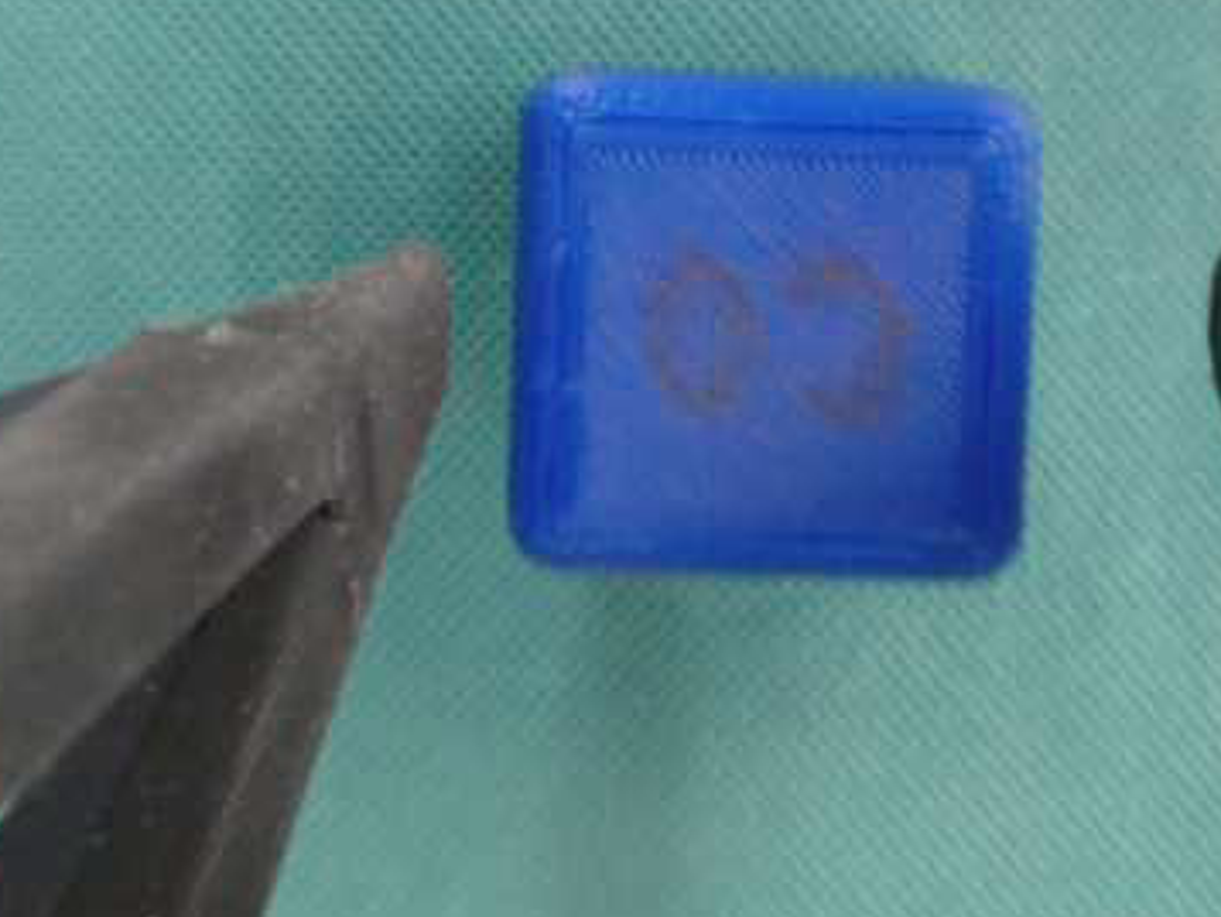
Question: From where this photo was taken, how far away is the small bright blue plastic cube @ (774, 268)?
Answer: I'd estimate 16.2 centimetres.

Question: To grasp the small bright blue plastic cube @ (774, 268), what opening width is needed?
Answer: That'd be about 3.8 centimetres.

